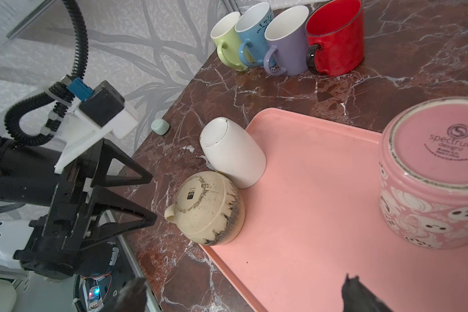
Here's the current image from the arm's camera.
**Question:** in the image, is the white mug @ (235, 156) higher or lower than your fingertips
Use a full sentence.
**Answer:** In the image, the white mug @ (235, 156) appears higher than the fingertips.

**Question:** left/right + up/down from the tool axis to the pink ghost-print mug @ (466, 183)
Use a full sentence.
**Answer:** In the plane normal to the approach direction, the tool must move to align with the pink ghost-print mug @ (466, 183) by 14.2 centimetres right and 1.8 centimetres up.

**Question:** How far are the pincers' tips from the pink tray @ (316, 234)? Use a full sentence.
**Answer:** The gap between the jaw tips and the pink tray is about 21.0 centimetres.

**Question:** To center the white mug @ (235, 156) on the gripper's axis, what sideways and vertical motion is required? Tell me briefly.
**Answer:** Move the gripper 1.3 centimetres left and 4.5 centimetres down.

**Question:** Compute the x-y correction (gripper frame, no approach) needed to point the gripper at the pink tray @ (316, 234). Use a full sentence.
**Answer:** It's 9.4 centimetres right and 11.2 centimetres down in the gripper's frame.

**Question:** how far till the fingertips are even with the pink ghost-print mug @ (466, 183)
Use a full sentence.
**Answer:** In the pointing direction, the distance still to close between the jaws and the pink ghost-print mug @ (466, 183) is 5.6 centimetres.

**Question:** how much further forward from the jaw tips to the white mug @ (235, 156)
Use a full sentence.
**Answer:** Depth-wise, along the approach, the white mug @ (235, 156) lies in front of the fingers by 23.1 centimetres.

